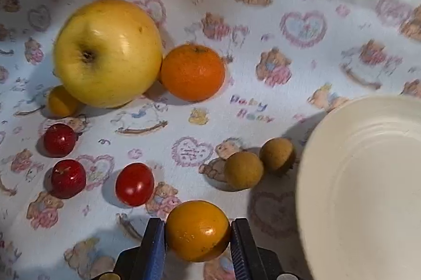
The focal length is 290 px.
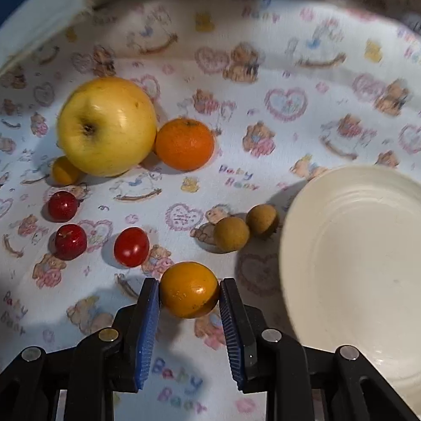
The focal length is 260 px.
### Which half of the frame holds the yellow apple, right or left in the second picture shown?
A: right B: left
B

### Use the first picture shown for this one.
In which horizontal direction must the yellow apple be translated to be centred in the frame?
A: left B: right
B

